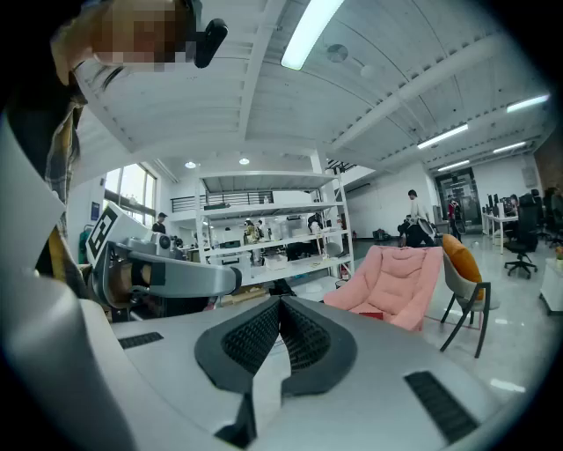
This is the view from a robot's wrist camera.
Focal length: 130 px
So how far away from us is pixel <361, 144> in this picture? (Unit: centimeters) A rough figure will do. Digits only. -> 250
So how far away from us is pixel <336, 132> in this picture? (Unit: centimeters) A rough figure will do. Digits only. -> 216
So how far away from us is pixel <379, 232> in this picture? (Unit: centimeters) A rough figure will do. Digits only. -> 428
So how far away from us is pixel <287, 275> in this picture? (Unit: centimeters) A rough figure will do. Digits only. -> 151
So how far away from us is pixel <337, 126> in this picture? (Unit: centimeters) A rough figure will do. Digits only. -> 198
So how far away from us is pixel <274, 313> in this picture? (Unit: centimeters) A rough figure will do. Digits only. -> 10
